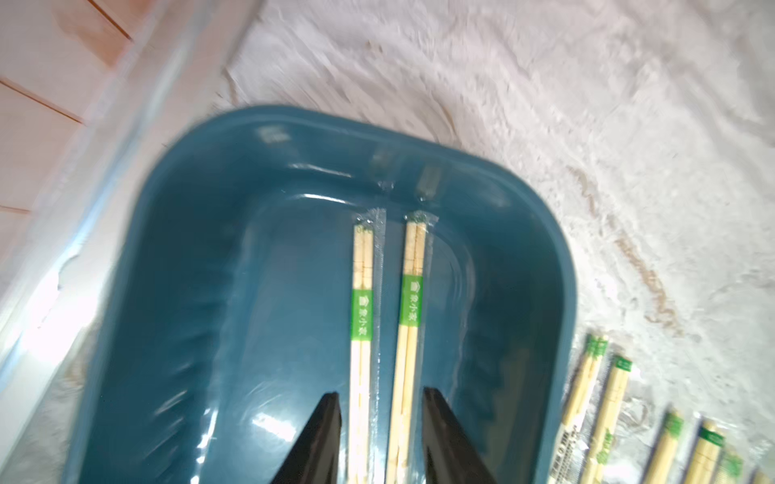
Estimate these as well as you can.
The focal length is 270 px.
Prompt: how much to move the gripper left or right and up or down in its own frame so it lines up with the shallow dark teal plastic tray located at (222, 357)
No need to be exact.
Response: Left: 9cm; down: 3cm.

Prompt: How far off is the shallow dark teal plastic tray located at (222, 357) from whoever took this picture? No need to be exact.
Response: Approximately 15cm.

